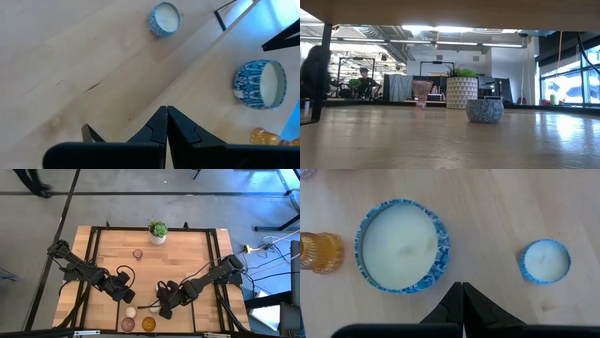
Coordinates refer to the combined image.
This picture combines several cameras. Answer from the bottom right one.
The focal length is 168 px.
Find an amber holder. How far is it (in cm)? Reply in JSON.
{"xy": [311, 251], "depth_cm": 13.0}
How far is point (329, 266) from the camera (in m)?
0.145
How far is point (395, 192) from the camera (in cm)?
14.5
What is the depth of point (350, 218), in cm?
15.2
